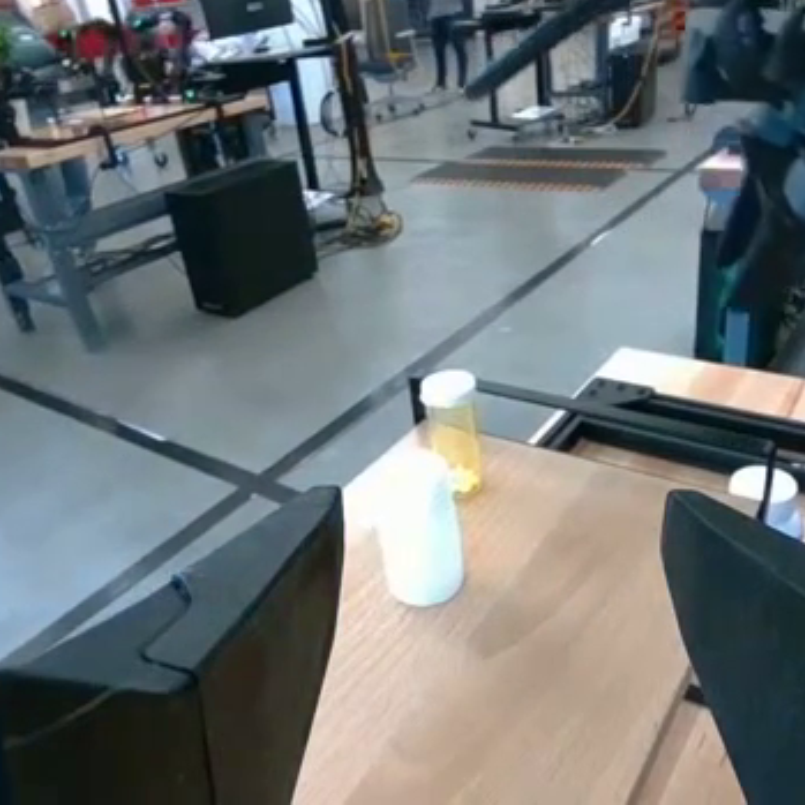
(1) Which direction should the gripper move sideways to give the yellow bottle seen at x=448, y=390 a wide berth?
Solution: right
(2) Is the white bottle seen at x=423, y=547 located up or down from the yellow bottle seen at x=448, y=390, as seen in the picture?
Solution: down
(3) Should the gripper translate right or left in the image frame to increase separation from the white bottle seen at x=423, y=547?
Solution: right
